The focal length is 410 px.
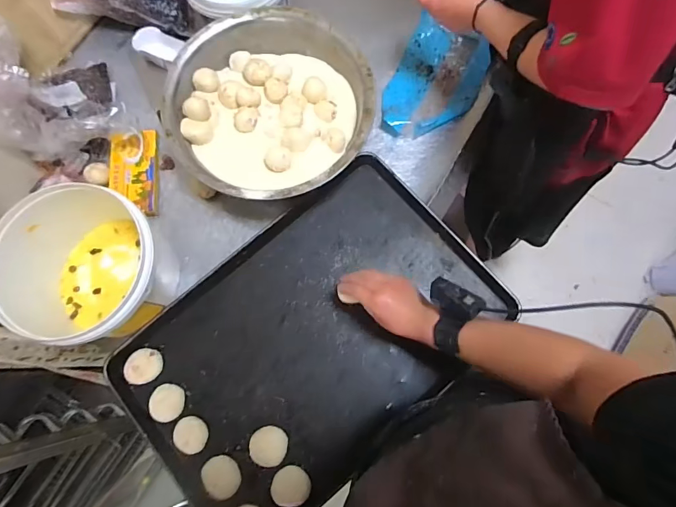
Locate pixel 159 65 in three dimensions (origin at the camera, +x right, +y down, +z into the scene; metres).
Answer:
(-0.351, -0.369, 0.825)

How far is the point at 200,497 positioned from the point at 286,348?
259 millimetres

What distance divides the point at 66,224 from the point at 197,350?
309 millimetres

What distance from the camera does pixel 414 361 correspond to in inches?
25.54

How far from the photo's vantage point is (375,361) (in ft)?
2.21

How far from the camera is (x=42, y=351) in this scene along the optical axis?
63.1 centimetres

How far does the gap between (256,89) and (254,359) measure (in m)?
0.48

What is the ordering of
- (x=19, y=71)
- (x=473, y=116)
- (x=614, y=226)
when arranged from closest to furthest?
(x=19, y=71), (x=473, y=116), (x=614, y=226)

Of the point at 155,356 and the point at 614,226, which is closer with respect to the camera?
the point at 155,356

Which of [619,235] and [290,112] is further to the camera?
[619,235]

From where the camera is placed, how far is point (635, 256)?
5.554 feet

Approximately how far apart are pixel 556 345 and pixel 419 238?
34.2 cm

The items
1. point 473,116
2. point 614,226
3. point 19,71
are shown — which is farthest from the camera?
point 614,226

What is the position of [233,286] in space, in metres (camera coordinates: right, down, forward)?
(-0.180, 0.056, 0.715)

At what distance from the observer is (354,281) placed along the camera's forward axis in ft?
2.04

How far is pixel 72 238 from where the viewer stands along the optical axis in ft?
2.40

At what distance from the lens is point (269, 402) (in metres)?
0.68

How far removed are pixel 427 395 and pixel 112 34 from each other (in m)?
0.94

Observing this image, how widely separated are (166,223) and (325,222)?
0.959 feet

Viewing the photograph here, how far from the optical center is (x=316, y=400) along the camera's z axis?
2.213 ft

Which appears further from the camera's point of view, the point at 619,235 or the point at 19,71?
the point at 619,235

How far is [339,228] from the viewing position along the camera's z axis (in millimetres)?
742

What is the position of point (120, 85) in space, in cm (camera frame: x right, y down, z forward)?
(-43.2, -33.4, 83.7)
